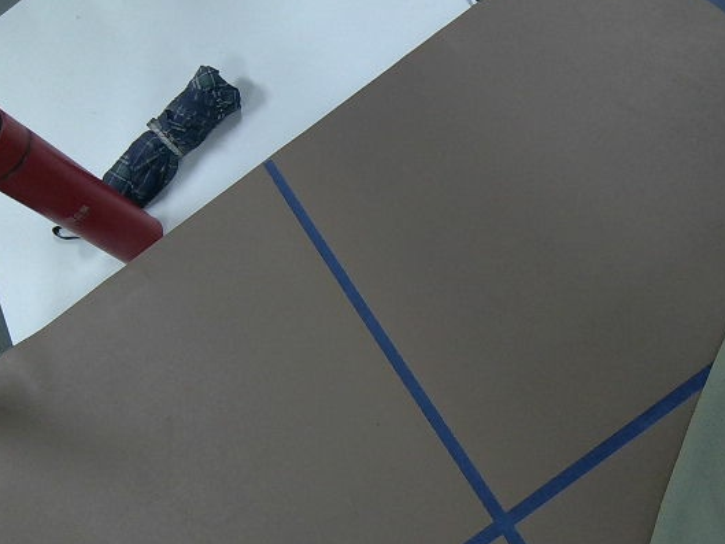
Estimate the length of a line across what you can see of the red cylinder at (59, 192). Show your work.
Real size ~ 6.4 cm
Opposite edges: (43, 215), (79, 165)
Size in pixels = sqrt((79 - 43)**2 + (215 - 165)**2) = 62 px
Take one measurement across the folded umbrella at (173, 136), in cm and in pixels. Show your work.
Real size ~ 6.3 cm
Opposite edges: (152, 117), (190, 152)
Size in pixels = sqrt((190 - 152)**2 + (152 - 117)**2) = 52 px
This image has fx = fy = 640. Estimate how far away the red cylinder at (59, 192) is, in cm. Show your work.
Distance = focal length * real size / size in pixels = 640 * 6.4 / 62 = 66.1 cm
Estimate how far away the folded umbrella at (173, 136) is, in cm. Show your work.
Distance = focal length * real size / size in pixels = 640 * 6.3 / 52 = 77.5 cm
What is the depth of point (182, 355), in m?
0.570
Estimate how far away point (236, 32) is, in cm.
85.6
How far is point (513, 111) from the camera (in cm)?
56.3
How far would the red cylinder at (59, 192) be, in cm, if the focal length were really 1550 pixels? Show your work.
Distance = focal length * real size / size in pixels = 1550 * 6.4 / 62 = 160.0 cm
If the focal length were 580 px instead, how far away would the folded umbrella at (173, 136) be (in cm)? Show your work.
Distance = focal length * real size / size in pixels = 580 * 6.3 / 52 = 70.3 cm
